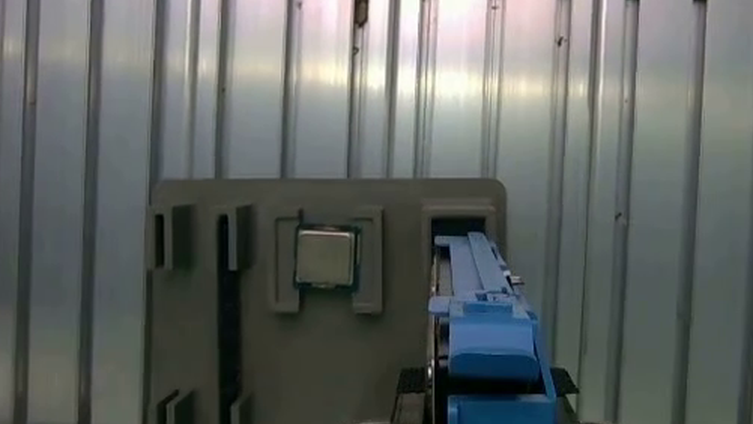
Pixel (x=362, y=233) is 1.5 cm above the table.
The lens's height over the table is 35.2 cm.
